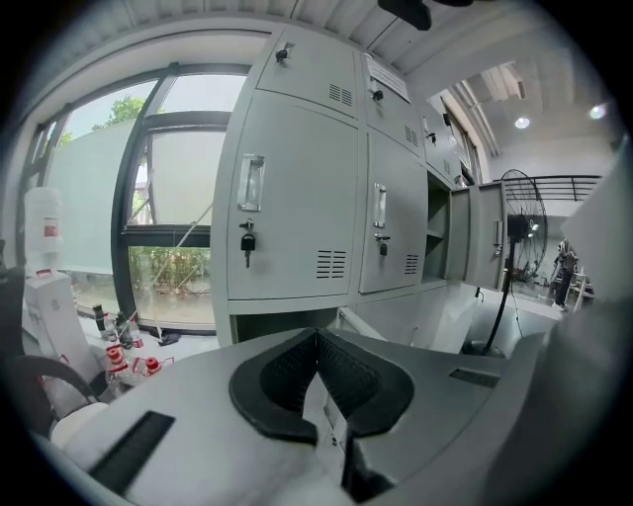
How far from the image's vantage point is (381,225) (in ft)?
1.16

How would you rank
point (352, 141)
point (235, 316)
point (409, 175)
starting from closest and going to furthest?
point (235, 316) < point (352, 141) < point (409, 175)

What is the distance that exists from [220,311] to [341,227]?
30.0 centimetres

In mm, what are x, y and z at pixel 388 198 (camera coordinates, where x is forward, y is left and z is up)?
(362, -190, 148)

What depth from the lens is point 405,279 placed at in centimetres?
42.1

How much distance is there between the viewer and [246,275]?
25.7 centimetres

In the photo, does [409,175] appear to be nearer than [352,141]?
No

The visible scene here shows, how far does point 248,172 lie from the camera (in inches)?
9.33

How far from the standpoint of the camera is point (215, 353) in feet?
0.20

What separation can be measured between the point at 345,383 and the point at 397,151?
534 millimetres

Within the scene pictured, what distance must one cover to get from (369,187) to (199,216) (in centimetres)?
114.1

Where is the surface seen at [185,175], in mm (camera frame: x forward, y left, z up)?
(797, 949, 566)

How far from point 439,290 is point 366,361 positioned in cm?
70.5

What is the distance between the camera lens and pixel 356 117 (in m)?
0.30

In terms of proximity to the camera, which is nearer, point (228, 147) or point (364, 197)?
point (228, 147)

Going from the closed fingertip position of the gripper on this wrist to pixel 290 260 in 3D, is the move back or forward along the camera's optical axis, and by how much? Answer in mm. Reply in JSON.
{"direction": "forward", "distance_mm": 176}

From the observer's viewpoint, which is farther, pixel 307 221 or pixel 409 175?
pixel 409 175

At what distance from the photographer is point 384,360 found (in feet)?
0.20

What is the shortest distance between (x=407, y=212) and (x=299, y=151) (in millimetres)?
347

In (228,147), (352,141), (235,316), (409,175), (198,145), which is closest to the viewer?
(228,147)

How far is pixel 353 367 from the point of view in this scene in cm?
6.7

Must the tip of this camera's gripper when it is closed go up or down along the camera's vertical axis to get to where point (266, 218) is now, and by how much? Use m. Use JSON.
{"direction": "up", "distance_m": 0.117}

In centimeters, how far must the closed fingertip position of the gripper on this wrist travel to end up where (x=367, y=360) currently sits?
5.0

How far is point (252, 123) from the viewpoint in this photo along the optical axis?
8.79 inches

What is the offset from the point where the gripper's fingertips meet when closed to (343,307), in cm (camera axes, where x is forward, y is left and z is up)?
(23.5, -5.7, -7.8)

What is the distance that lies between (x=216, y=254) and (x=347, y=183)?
30.4cm

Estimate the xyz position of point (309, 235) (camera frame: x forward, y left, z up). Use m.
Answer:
(0.294, 0.015, 0.035)
